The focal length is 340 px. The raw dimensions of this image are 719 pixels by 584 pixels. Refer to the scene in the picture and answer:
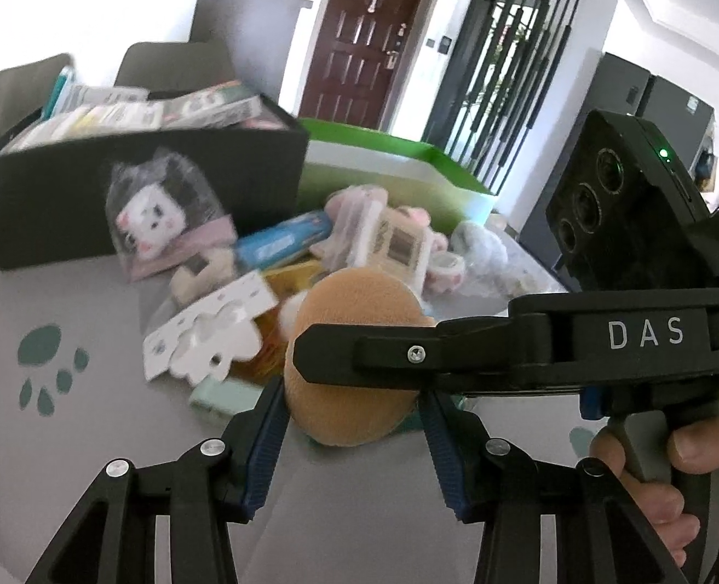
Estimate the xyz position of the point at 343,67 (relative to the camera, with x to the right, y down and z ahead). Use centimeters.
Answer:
(-13.4, -197.0, 247.6)

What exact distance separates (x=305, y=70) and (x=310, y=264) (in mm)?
2774

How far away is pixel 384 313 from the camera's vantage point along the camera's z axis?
3.90 inches

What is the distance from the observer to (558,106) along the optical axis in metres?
1.826

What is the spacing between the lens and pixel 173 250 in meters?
0.242

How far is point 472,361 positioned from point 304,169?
0.288 m

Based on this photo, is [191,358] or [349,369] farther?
[191,358]

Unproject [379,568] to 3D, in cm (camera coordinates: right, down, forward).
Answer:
(1.1, 14.8, 13.5)

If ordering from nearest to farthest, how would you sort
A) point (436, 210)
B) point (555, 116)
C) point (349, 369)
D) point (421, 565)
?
point (349, 369) → point (421, 565) → point (436, 210) → point (555, 116)

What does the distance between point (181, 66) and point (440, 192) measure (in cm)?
103.2

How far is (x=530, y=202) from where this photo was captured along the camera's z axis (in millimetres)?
2231

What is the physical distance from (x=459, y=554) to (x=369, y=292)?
0.171 meters

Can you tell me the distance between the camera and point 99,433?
14.2 cm

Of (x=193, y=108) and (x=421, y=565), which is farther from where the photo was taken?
(x=193, y=108)

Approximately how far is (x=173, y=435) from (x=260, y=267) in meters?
0.146

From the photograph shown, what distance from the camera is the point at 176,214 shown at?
0.232 m

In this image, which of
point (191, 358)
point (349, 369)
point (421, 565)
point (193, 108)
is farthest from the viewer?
point (193, 108)

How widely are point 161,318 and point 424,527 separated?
0.739ft

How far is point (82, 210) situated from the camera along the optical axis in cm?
20.6

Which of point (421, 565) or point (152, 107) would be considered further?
point (152, 107)

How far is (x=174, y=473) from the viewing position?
0.061 metres

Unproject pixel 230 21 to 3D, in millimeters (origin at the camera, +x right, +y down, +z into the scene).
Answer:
(-442, -936, 817)

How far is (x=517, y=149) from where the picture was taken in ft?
7.264
